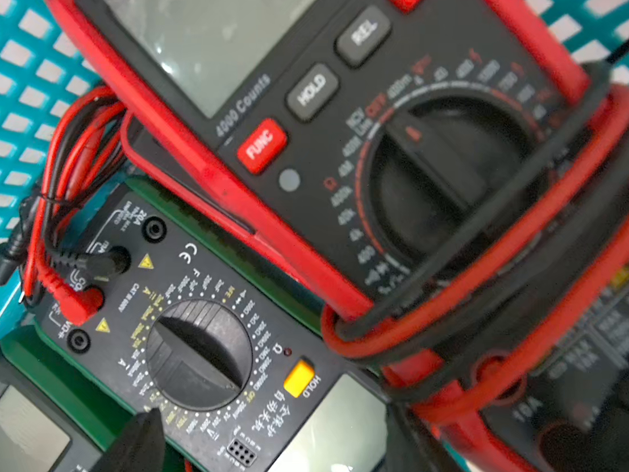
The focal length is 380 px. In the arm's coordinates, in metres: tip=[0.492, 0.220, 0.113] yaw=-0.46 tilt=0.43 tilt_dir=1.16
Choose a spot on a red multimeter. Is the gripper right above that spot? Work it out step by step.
Red multimeter: at (301, 25)
Spot straight below the gripper: (274, 343)
Gap right in the picture ≈ 0.007 m
Gap up in the picture ≈ 0.090 m
Picture right, in the arm's axes = (cos(yaw), sin(yaw)) = (cos(-0.46), sin(-0.46)) = (0.896, -0.444)
Picture up, in the arm's axes = (-sin(yaw), cos(yaw)) = (0.444, 0.896)
Move = gap right · picture right + gap up · picture up = 0.007 · (0.896, -0.444) + 0.090 · (0.444, 0.896) = (0.046, 0.078) m
New position = tip + move = (0.492, 0.220) + (0.046, 0.078) = (0.538, 0.298) m
Length of the move = √(0.046² + 0.078²) = 0.091 m
Lined up (within 0.02 m)? 0.091 ≥ 0.02, so no
